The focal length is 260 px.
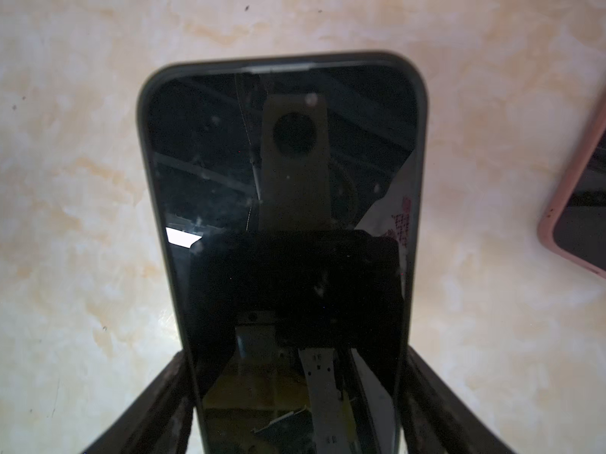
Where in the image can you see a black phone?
(284, 177)

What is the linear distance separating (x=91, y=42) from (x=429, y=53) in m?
0.293

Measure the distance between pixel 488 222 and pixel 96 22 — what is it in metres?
0.370

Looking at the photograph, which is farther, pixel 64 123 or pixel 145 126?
pixel 64 123

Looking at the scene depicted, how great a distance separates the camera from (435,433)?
74 mm

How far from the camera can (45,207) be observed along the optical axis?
0.226 meters

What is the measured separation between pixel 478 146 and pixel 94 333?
349 mm

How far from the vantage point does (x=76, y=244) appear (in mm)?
223

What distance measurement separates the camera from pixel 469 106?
192mm

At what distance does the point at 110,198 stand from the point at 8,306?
14.0 centimetres

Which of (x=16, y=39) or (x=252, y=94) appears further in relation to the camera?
(x=16, y=39)

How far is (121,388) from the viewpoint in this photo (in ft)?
0.728

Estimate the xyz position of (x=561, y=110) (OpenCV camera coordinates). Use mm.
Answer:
(187, -80, 187)

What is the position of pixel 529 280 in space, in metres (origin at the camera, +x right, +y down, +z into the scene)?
(0.164, 0.036, 0.192)

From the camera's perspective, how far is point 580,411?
19.1cm

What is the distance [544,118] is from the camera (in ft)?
0.618

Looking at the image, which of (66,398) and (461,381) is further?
(66,398)

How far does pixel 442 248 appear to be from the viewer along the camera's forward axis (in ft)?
0.645
